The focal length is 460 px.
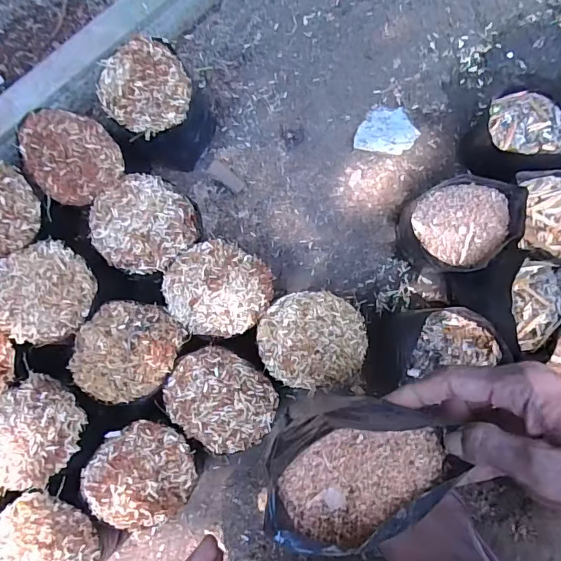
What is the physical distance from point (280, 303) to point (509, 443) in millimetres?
230

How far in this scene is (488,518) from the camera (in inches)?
19.02

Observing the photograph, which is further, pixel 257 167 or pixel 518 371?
pixel 257 167

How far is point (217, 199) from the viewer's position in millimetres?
537

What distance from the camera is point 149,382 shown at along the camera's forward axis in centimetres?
41.6

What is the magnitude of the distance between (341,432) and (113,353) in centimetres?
23.7

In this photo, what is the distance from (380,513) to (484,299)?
254mm

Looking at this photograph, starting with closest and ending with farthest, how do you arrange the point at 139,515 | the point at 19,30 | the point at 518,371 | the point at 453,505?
1. the point at 518,371
2. the point at 139,515
3. the point at 453,505
4. the point at 19,30

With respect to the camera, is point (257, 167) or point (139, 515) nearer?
point (139, 515)

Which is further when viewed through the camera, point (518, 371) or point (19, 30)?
point (19, 30)

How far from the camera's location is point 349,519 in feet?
0.857

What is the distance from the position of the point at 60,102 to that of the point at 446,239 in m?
0.416

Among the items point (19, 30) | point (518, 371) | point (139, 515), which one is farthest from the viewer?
point (19, 30)

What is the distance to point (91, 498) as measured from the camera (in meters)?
0.406

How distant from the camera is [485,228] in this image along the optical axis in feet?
1.481

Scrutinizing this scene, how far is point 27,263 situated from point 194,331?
16.1 centimetres

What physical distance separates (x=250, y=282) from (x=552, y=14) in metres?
0.505

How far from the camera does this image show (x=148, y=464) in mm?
404

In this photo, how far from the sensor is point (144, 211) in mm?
424

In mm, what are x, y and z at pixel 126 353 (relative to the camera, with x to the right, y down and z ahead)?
(-140, 66, 420)

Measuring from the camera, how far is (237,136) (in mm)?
548

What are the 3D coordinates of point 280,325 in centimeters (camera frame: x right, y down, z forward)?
(0.0, 4.1, 41.6)

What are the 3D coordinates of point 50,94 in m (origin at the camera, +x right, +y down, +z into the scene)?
(-0.227, -0.184, 0.458)
